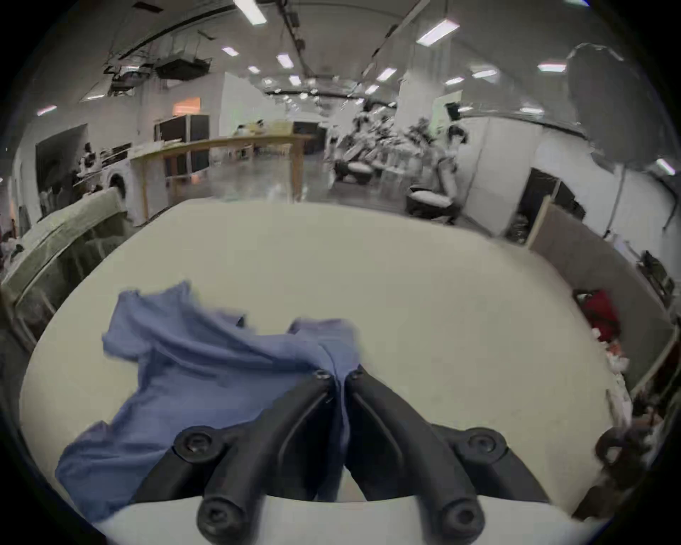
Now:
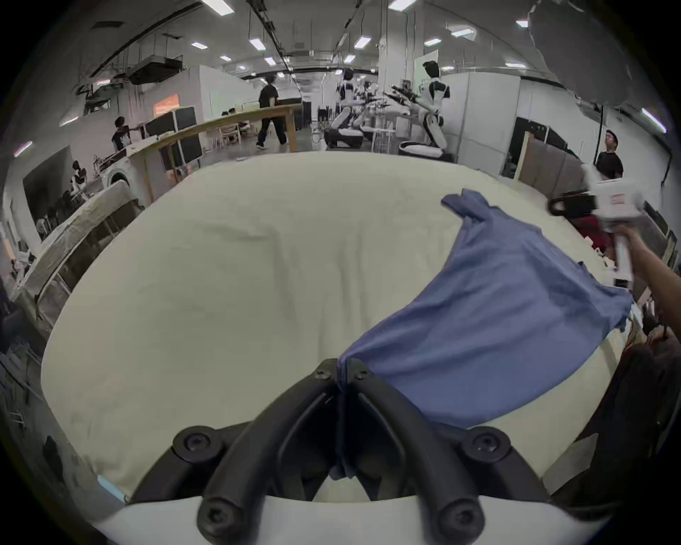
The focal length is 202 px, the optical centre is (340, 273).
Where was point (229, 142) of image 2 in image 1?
[240, 156]
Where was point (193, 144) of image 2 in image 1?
[200, 155]
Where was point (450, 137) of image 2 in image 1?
[461, 184]
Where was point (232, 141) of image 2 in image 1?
[244, 156]
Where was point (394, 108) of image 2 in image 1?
[409, 148]
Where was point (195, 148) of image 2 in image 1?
[203, 160]
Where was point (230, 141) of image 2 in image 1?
[241, 155]
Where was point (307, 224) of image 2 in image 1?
hidden
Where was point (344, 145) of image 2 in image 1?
[352, 179]
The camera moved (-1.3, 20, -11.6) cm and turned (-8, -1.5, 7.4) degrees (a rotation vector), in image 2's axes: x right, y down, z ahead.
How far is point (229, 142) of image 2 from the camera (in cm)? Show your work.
Same point in image 1: (240, 156)
Lens distortion: too large to triangulate
Depth ≈ 470.4 cm
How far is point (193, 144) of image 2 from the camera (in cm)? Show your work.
Same point in image 1: (200, 155)
Lens distortion: too large to triangulate
Depth ≈ 261.4 cm
